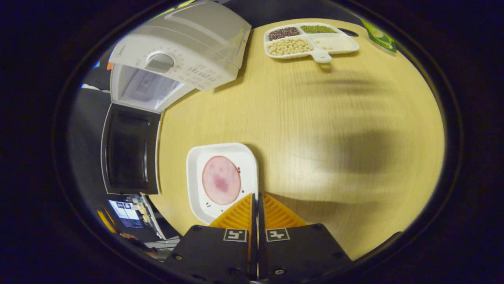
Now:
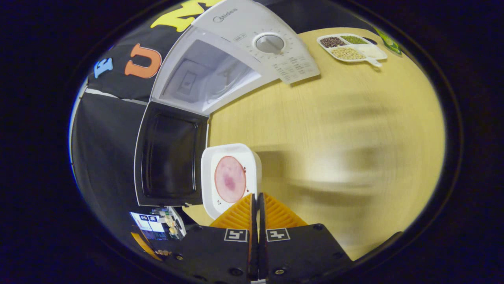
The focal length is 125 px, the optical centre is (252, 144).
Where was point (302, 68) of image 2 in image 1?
[209, 75]
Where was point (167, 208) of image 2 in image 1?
[140, 194]
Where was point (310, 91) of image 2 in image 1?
[225, 98]
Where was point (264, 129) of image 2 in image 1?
[187, 134]
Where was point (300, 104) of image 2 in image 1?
[213, 113]
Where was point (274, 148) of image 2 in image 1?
hidden
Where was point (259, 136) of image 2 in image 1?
[184, 140]
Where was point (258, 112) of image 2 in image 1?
[187, 116]
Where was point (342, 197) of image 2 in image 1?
hidden
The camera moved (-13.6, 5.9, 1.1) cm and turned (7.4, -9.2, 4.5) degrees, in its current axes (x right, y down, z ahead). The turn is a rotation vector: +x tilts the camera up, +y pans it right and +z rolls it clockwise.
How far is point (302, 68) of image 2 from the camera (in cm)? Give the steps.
Same point in image 1: (209, 75)
Lens distortion: too large to triangulate
Estimated depth ≈ 17.0 cm
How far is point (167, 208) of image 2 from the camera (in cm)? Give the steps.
Same point in image 1: (140, 194)
Lens distortion: too large to triangulate
Estimated depth ≈ 86.9 cm
